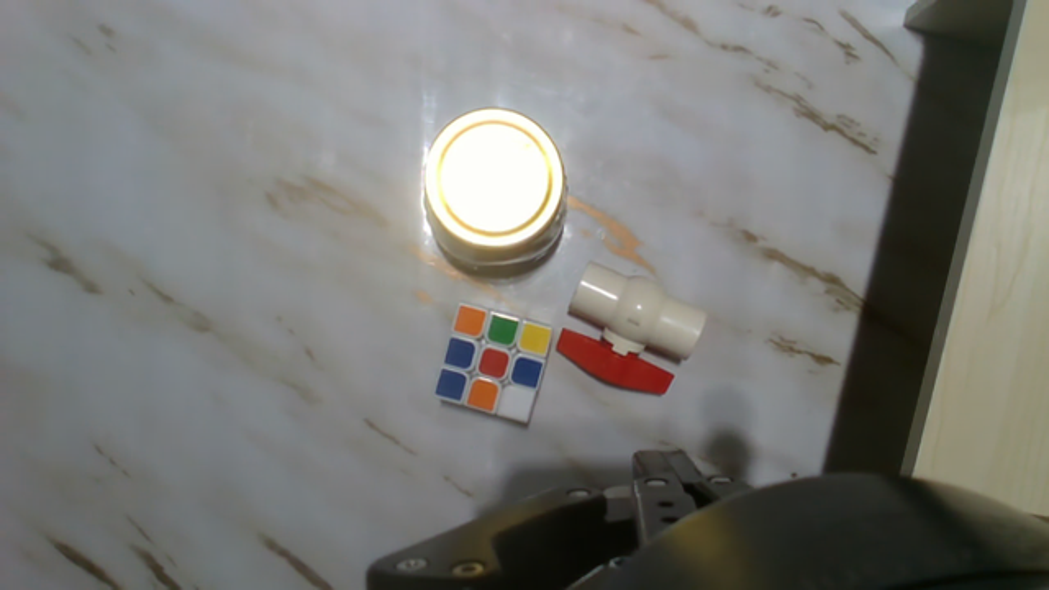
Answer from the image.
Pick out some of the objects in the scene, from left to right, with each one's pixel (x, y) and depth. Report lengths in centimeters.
rubik's cube: [494, 363], 40.4 cm
jar with gold lid: [495, 181], 37.4 cm
white pvc ball valve: [635, 313], 42.7 cm

